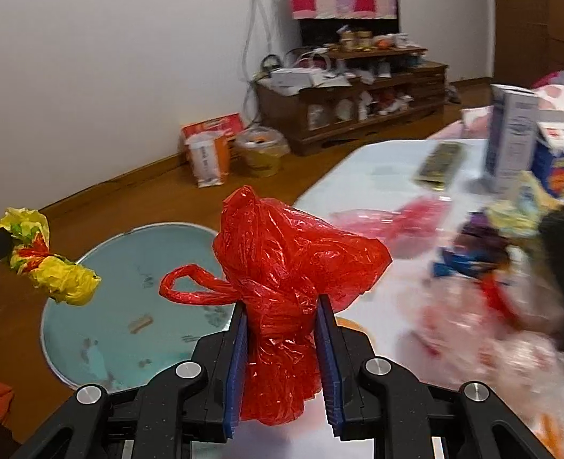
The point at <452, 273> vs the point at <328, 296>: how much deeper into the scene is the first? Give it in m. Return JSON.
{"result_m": 0.125}
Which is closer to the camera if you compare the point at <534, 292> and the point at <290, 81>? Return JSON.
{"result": "point at <534, 292>"}
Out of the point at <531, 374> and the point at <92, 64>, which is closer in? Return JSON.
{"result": "point at <531, 374>"}
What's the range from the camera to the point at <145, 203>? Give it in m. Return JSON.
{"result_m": 1.653}
